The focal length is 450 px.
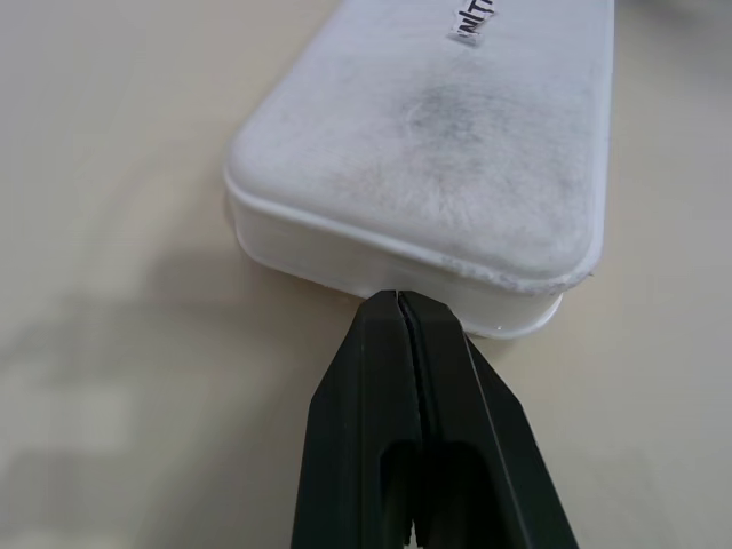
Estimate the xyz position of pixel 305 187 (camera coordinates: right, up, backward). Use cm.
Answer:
(-1.2, 1.8, -8.9)

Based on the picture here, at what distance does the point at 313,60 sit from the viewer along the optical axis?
0.112 metres

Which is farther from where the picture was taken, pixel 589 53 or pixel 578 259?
pixel 589 53

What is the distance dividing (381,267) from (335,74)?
0.051 metres

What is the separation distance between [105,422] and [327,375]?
62 mm

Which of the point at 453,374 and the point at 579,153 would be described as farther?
the point at 579,153

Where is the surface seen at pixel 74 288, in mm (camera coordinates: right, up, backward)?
(-74, -3, -114)

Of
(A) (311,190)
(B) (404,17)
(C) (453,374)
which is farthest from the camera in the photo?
(B) (404,17)

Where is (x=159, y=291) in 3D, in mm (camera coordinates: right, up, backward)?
(-53, -4, -114)

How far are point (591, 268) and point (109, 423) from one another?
0.105 meters

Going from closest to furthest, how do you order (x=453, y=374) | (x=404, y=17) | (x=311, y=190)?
(x=453, y=374), (x=311, y=190), (x=404, y=17)

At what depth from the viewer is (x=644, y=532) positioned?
9.1 cm

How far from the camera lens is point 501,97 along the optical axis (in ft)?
0.347

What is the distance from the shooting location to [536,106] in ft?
0.345

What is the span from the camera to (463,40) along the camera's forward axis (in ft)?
0.390

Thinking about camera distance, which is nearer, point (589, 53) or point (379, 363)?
point (379, 363)

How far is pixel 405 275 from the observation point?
0.300 ft

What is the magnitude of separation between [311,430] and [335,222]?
0.041m

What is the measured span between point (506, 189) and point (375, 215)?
0.027m

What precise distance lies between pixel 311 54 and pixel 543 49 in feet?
0.201

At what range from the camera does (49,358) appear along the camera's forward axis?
10.5 cm

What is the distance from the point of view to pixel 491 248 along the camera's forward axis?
0.083 meters

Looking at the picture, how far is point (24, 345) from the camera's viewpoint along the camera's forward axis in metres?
0.106
